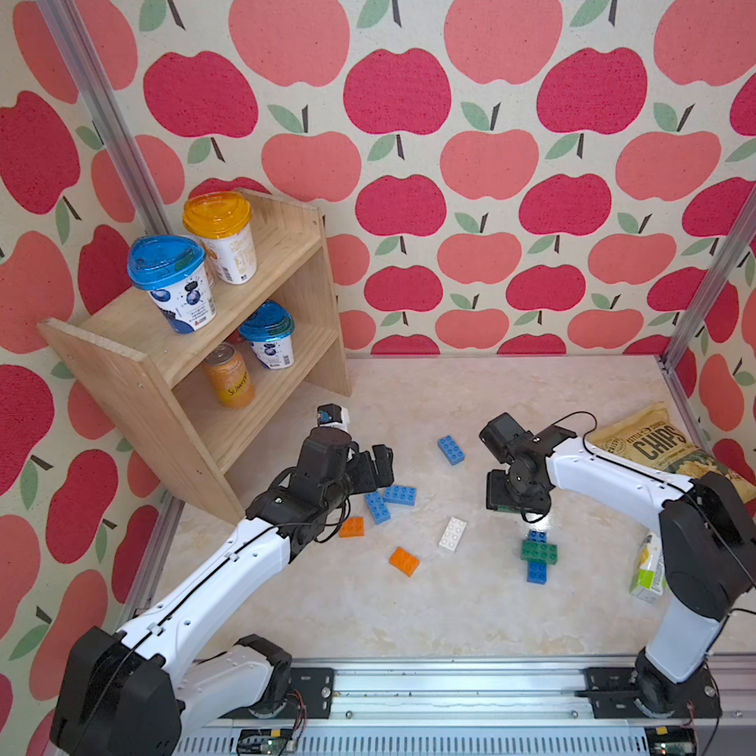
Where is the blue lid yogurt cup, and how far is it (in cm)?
(177, 277), 59.6 cm
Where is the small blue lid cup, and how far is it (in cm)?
(268, 329), 84.9 cm
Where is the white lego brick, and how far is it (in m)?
(451, 539), 0.911 m
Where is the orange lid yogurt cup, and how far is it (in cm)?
(221, 217), 66.3 cm
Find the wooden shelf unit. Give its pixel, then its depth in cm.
(208, 407), 85.8 cm
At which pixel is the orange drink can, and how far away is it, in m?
(230, 378), 0.799 m
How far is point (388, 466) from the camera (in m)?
0.75
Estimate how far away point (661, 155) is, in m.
0.89
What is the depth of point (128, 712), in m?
0.39
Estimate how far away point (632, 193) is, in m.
0.95
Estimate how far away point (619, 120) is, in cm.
85.4
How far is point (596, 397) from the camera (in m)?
1.16
